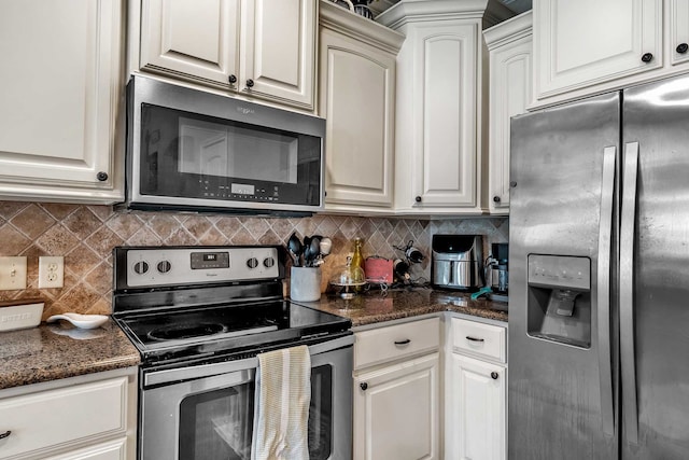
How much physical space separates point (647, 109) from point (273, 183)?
4.18 ft

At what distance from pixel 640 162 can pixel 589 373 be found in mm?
706

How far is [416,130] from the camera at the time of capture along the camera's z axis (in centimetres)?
209

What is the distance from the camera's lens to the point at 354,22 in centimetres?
194

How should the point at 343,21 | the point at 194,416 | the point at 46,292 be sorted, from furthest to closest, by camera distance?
the point at 343,21, the point at 46,292, the point at 194,416

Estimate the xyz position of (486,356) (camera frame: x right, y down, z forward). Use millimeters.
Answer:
(613, 546, 1746)

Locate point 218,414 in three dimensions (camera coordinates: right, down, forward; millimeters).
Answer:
(-384, 559, 1224)

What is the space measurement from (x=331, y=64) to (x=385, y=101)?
1.20 feet

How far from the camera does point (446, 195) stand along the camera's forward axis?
205cm

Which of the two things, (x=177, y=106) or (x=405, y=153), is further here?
(x=405, y=153)

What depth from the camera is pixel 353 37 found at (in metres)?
1.96

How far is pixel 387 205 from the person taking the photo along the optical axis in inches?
83.0

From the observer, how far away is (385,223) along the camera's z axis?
8.09ft

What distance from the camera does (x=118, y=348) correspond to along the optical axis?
113 cm

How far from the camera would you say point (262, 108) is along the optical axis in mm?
1538

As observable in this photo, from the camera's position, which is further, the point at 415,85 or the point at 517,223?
the point at 415,85

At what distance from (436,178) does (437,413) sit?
3.72 feet

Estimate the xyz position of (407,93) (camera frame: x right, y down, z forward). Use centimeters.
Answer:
(33, -72, 211)

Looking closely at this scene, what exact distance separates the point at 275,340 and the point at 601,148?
4.11 ft

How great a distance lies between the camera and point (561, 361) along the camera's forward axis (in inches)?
56.3

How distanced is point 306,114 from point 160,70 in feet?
1.84

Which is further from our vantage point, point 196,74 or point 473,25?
point 473,25

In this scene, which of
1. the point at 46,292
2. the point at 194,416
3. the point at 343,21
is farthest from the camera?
the point at 343,21
